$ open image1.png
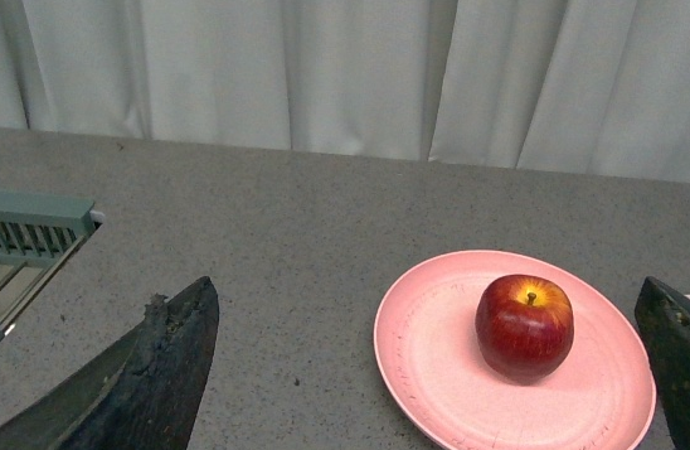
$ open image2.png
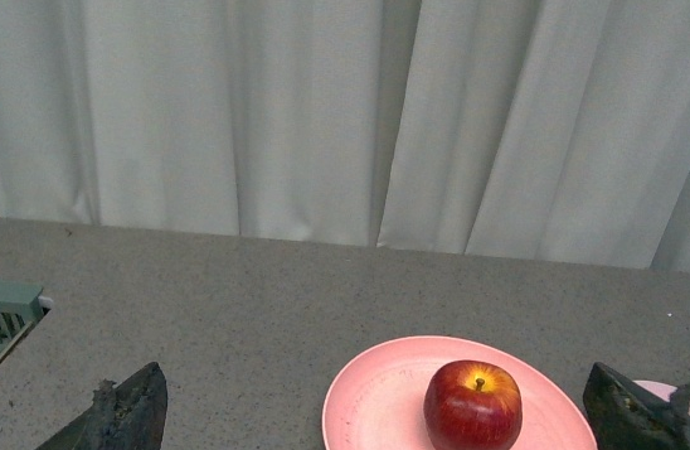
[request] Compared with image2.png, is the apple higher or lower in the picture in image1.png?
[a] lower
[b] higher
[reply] b
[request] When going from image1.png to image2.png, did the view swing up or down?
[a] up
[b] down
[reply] a
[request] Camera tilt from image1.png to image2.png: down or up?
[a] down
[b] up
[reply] b
